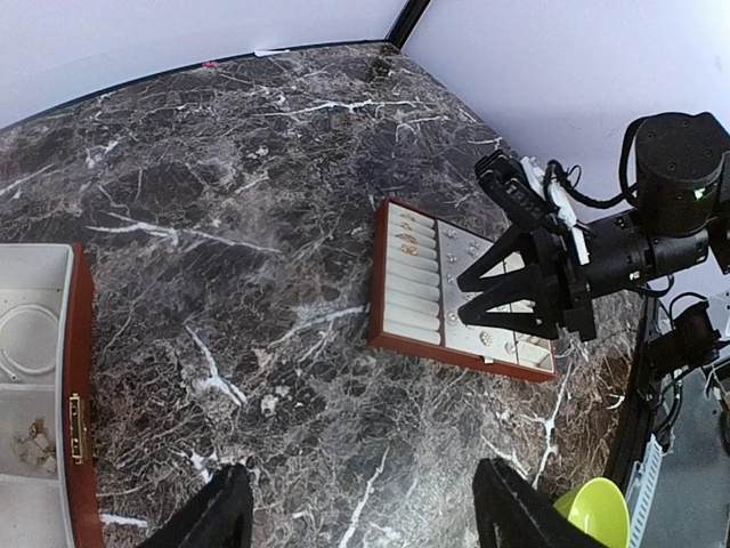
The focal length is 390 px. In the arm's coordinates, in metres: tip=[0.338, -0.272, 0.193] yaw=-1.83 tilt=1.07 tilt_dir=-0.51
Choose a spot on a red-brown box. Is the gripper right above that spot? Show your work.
Red-brown box: pixel (79, 378)
Going straight down, the gripper lands at: (253, 494)
Gap right in the image ~ -0.122 m
Gap up in the image ~ 0.049 m
Image right, in the arm's axes = (cos(yaw), sin(yaw)) = (cos(-1.83), sin(-1.83)) = (-0.256, -0.967)
Image up, in the arm's axes = (-sin(yaw), cos(yaw)) = (0.967, -0.256)
Move = gap right * image right + gap up * image up = -0.122 * (-0.256, -0.967) + 0.049 * (0.967, -0.256) = (0.079, 0.105) m
Goal = tip + move = (0.338, -0.272) + (0.079, 0.105) = (0.417, -0.167) m
Distance to move = sqrt(0.079**2 + 0.105**2) = 0.131 m
Lined up (within 0.02 m)? 0.131 >= 0.02, so no
